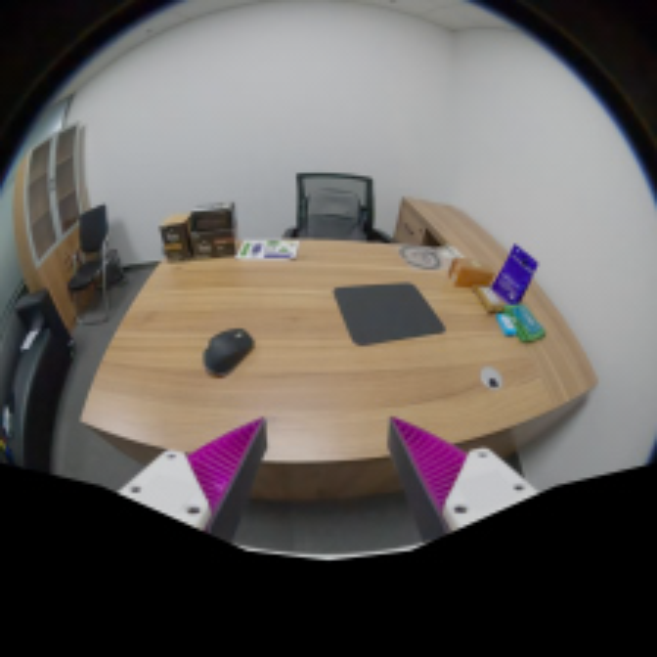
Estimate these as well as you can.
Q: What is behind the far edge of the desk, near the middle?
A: A black office chair
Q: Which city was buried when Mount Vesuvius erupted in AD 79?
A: Pompeii was buried by the eruption of Vesuvius in AD 79.
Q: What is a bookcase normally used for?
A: It is used for storing and displaying books.
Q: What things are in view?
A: A wooden desk with a mouse, a dark mat, small boxes, papers and colourful packets, plus chairs and a cabinet around it.
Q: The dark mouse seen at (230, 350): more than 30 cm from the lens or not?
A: yes
